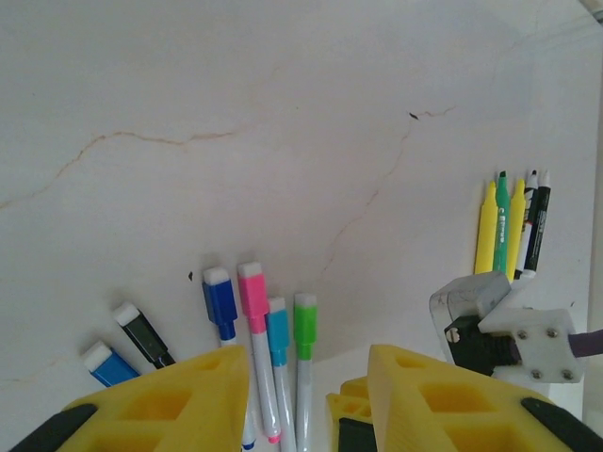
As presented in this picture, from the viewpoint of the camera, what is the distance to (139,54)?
7.10 inches

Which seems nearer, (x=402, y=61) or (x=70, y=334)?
(x=70, y=334)

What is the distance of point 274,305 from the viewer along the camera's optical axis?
0.22 meters

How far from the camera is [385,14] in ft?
0.93

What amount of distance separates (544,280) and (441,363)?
496mm

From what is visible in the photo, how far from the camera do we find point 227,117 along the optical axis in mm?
209

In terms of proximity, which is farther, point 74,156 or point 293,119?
point 293,119

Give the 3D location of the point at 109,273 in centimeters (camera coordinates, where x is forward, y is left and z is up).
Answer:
(17.6, 9.2, -2.3)

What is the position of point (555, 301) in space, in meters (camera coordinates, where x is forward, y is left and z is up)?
(0.506, -0.350, -0.105)

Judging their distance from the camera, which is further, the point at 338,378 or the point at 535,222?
the point at 535,222

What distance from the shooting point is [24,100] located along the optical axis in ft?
0.51

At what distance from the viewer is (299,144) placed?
0.785 feet

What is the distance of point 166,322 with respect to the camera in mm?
192

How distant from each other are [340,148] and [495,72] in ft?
0.79

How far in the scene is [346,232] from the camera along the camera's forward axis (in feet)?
0.87

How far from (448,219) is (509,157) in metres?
0.14

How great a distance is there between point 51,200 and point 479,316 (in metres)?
0.19

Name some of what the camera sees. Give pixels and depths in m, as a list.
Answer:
- longer pens [513, 226]: 0.397 m
